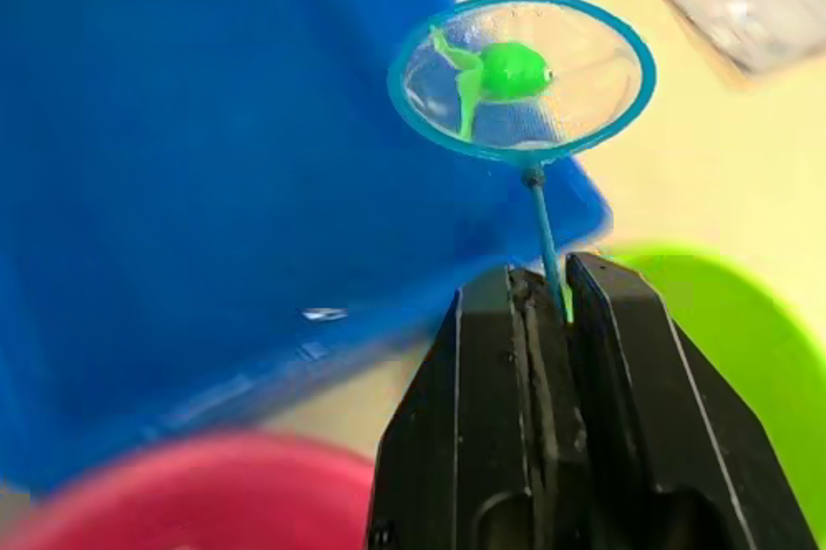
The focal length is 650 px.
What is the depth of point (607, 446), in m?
0.063
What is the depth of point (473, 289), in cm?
7.9
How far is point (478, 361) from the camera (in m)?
0.066
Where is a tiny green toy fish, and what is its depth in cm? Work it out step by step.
Position in the image: (505, 72)
Endpoints: (457, 82), (543, 56)
Apparent size = sqrt((543 - 457)^2 + (82 - 56)^2) = 90 px
Physical size ≈ 2.6 cm
Depth = focal length * physical size / apparent size = 650 * 2.6 / 90 = 18.8 cm
